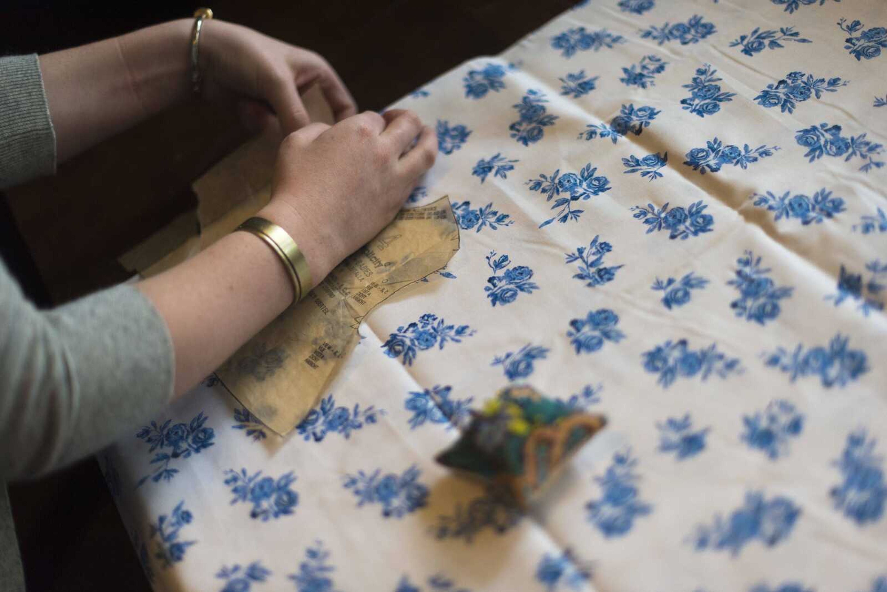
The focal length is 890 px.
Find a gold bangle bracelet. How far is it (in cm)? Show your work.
Position in the image: (197, 45)
Edges: (194, 93), (201, 8)
Apparent span = sqrt((201 - 194)^2 + (93 - 8)^2) = 85 px
Actual span ≈ 6.4 cm
Depth = focal length * actual span / apparent span = 890 * 6.4 / 85 = 67.0 cm
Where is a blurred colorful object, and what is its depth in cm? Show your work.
Position in the image: (521, 441)
Edges: (437, 461), (604, 418)
Apparent span = sqrt((604 - 437)^2 + (461 - 418)^2) = 172 px
Actual span ≈ 8.8 cm
Depth = focal length * actual span / apparent span = 890 * 8.8 / 172 = 45.5 cm
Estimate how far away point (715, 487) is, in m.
0.447
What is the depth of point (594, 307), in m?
0.520
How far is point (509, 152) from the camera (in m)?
0.625
